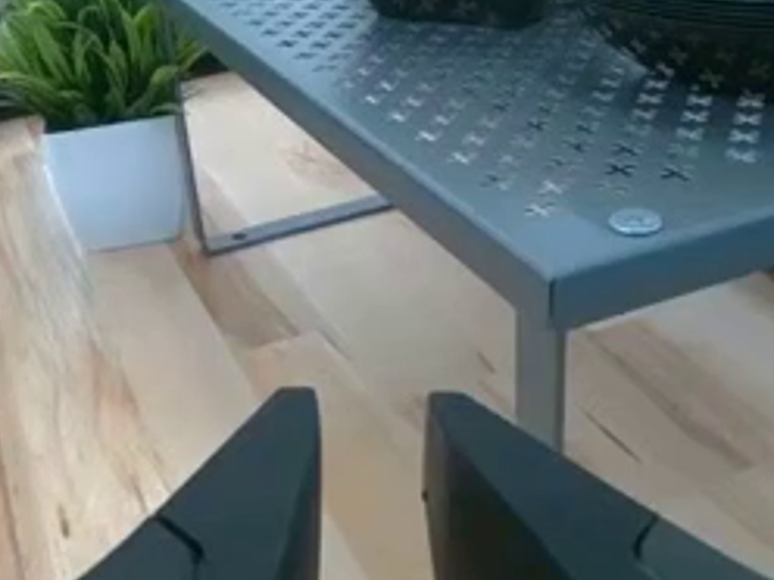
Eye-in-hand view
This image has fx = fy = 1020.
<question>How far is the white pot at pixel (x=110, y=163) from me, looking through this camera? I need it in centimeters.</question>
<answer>48.7 centimeters</answer>
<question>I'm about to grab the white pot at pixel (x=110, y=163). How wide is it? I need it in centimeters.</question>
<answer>6.4 centimeters</answer>
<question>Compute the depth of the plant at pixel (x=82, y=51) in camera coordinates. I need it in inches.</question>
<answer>18.2 inches</answer>
